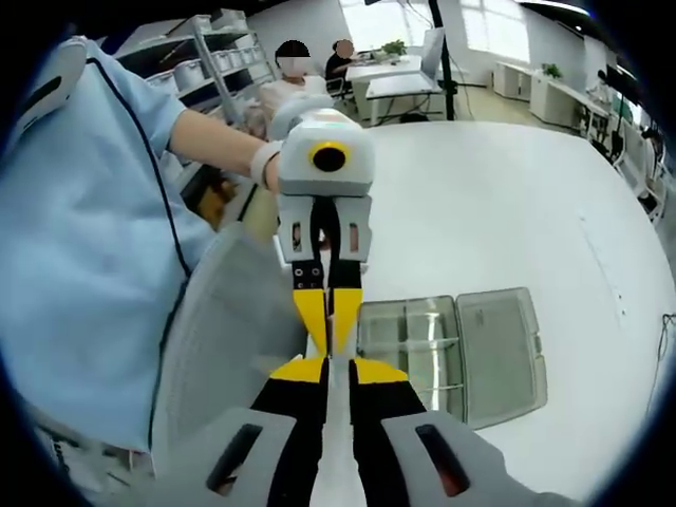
What is the distance between the camera and the box seen at x=414, y=349 (mm)? Number only.

253

Please identify which of pixel x=194, y=207 and pixel x=489, y=414 is nearest the camera.

pixel x=489, y=414

How far are the box seen at x=414, y=349 and pixel x=489, y=414 from each other (mm)? Number only.

132

How far off is pixel x=469, y=367 from pixel x=458, y=131 (mm)? Number only.

647

If you measured straight from pixel x=417, y=338 to pixel x=194, y=207 with a ruler, what would you get (mm)? Number only.

1653

the depth at pixel x=469, y=367 (mm)? Number only.

195

